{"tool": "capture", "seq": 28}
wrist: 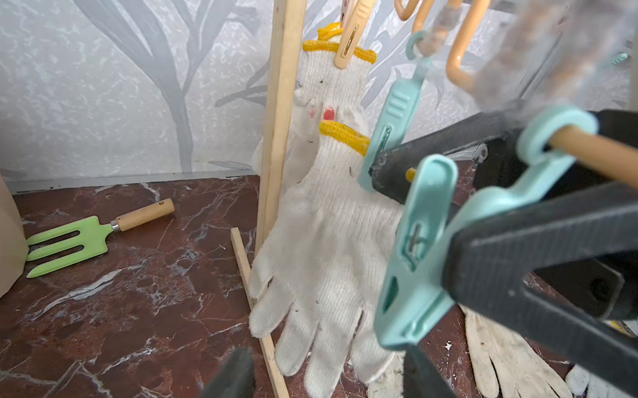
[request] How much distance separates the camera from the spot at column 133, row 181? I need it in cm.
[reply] 54.1
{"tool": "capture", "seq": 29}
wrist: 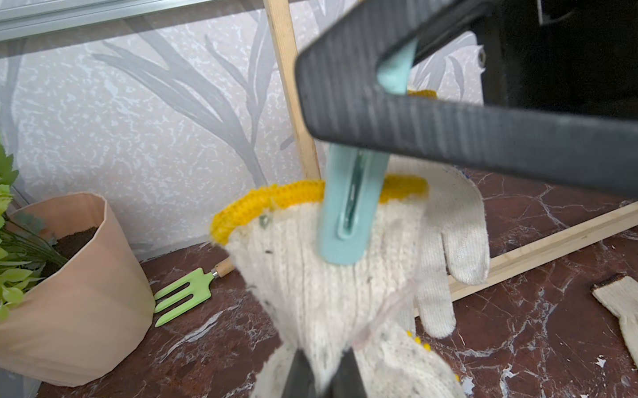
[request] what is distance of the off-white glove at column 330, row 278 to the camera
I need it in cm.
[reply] 9.1
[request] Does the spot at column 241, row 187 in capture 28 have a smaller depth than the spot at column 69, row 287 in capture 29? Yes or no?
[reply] No
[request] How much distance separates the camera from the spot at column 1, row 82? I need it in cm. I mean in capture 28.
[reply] 41.1
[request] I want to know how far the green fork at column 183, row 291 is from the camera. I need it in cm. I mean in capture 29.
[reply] 50.7
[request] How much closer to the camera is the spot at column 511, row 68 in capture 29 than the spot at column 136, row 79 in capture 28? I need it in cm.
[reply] 37.3
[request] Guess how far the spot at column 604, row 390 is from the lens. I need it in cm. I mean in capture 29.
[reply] 31.8
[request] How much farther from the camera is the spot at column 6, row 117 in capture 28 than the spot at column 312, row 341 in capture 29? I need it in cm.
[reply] 35.5
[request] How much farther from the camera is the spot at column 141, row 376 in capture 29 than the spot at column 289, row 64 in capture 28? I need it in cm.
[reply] 23.1
